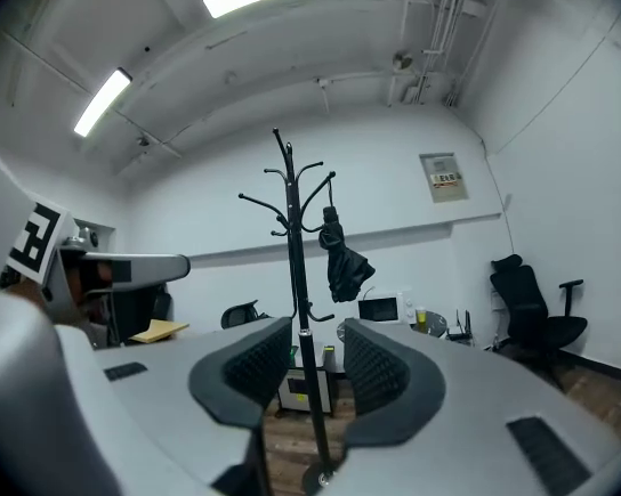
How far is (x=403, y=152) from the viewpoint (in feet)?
4.843

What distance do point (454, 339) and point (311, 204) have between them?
1858 mm

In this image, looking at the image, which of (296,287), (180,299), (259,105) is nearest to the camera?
(296,287)

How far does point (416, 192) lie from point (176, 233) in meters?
2.843

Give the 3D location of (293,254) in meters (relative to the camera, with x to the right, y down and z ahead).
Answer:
(-0.059, 0.025, 0.617)

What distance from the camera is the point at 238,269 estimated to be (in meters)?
1.840

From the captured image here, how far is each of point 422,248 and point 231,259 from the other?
2017mm

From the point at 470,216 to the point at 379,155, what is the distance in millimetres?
1104

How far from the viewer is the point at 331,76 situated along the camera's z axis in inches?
47.47

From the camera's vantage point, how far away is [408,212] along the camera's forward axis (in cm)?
142.7

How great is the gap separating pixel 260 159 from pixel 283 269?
4.155 ft

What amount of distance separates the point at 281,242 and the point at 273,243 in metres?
0.083

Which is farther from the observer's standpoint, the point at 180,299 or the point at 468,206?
the point at 180,299

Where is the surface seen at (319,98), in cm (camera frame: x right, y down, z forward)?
(7.8, -169.7, 157.3)

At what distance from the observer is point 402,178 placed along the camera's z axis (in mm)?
1461

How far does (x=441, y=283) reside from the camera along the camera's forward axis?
55.92 inches

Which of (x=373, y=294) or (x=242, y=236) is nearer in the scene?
(x=373, y=294)

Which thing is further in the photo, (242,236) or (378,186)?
(242,236)

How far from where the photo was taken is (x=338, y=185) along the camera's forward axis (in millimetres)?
1585

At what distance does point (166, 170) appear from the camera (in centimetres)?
218.4

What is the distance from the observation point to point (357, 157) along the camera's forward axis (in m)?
1.569

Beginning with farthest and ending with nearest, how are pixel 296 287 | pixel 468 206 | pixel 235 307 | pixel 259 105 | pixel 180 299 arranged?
pixel 180 299, pixel 259 105, pixel 468 206, pixel 235 307, pixel 296 287

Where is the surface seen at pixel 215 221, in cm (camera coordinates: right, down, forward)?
(-109.3, -29.0, 184.0)
